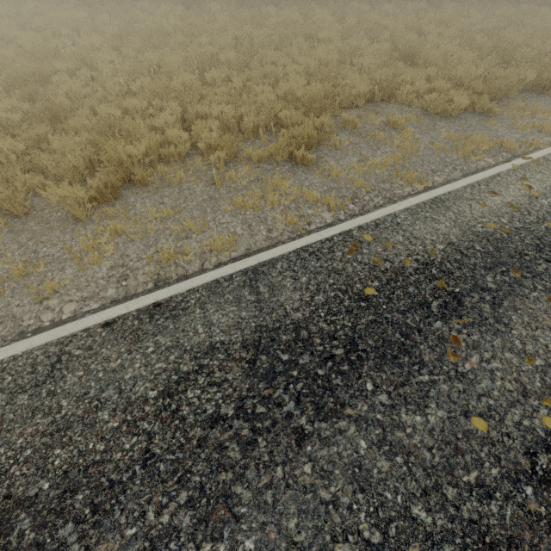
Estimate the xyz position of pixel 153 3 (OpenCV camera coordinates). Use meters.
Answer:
(-4.97, -11.09, 11.25)

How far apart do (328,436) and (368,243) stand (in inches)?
105

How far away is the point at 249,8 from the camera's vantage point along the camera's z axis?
1283 centimetres

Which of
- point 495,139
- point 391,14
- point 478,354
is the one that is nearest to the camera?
point 478,354

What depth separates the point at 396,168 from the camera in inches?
220

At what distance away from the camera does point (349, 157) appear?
5781 mm

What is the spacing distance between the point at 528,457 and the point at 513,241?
9.78ft

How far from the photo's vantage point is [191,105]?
6.87 meters

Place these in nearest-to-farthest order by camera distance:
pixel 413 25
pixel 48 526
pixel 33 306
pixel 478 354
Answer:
pixel 48 526 → pixel 478 354 → pixel 33 306 → pixel 413 25

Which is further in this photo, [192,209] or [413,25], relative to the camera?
[413,25]

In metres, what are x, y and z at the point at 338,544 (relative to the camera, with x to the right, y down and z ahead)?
(0.49, 2.07, 2.12)

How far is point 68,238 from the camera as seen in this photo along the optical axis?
170 inches

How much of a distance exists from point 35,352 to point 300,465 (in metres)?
3.08

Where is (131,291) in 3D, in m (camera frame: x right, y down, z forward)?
(-1.95, 0.22, 3.72)

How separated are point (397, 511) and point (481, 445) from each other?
1009 millimetres

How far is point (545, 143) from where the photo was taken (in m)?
6.17

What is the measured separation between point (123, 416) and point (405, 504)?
263 centimetres

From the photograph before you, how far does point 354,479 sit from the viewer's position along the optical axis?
236cm

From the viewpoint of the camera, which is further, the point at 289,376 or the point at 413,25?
the point at 413,25

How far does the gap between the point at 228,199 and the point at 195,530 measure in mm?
4370

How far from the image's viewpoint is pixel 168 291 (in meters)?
3.59

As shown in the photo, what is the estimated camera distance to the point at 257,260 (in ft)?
12.8

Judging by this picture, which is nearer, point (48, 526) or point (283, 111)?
point (48, 526)
